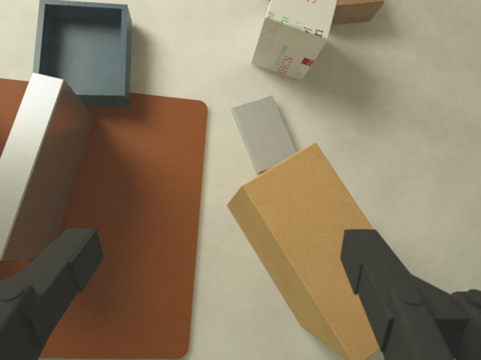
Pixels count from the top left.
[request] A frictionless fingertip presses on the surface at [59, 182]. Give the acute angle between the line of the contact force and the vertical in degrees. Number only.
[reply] 90
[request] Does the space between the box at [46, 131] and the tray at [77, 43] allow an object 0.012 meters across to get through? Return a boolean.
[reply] False
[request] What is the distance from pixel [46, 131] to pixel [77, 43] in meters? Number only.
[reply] 0.123
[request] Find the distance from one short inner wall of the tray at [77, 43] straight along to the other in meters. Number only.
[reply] 0.079
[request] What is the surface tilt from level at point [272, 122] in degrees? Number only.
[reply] 0
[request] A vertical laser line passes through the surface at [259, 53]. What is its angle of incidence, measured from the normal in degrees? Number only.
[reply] 90
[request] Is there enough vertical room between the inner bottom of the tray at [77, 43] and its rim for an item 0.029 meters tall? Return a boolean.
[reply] False
